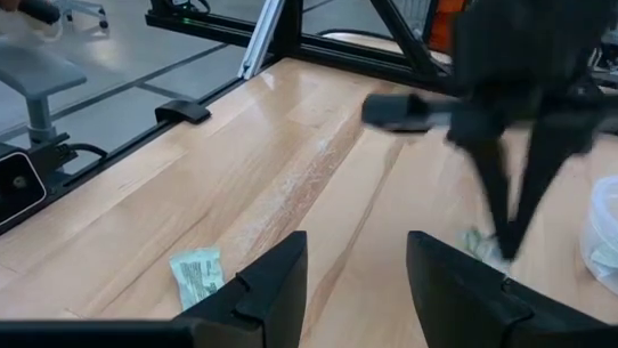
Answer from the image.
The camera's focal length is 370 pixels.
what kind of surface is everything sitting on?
it's a light wooden tabletop with visible grain.
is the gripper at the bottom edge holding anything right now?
no, nothing
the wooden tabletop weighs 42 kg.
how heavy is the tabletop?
the tabletop weighs 42 kg.
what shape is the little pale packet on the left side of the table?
roughly rectangular
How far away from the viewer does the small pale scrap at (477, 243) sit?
286 mm
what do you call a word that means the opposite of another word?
an antonym
